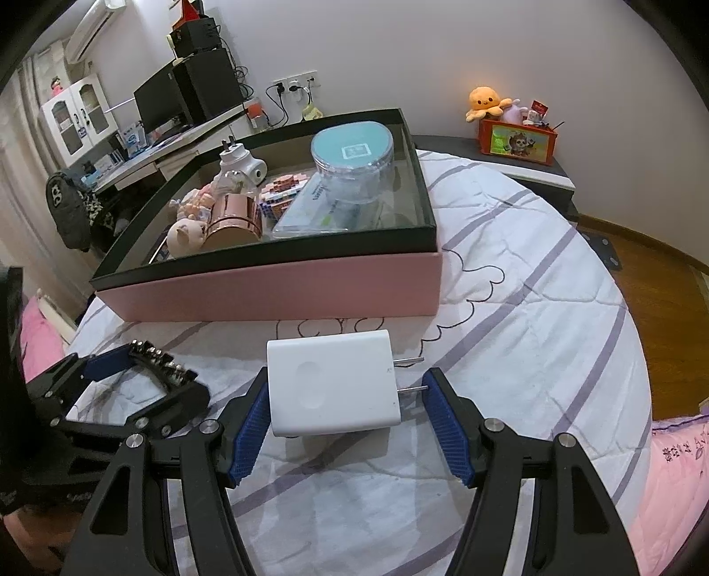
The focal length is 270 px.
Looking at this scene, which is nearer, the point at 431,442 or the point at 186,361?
the point at 431,442

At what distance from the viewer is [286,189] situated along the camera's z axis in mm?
219

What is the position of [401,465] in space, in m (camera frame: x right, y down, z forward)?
(0.023, 0.070, 0.103)

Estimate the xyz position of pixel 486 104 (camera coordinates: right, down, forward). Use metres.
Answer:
(0.530, -0.771, 0.745)

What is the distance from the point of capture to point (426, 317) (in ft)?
0.482

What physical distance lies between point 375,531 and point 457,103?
137.9 centimetres

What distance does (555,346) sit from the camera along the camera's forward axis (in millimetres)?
117

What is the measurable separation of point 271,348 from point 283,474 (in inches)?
2.51

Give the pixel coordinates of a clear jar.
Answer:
(352,162)

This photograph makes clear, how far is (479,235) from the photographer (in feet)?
0.577

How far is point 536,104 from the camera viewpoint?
73.3cm

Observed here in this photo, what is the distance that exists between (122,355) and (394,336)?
195 mm

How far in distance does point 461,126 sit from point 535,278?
124.3 cm

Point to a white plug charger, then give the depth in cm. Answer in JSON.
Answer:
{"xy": [333, 383], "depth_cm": 9.8}

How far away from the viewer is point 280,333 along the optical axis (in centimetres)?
16.1

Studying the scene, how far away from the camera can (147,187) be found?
56.27 inches

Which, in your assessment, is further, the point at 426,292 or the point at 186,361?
the point at 186,361

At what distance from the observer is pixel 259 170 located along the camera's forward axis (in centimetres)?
27.9

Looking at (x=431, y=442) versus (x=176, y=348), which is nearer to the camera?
(x=431, y=442)

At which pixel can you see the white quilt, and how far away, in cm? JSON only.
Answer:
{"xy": [532, 310], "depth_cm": 13.3}
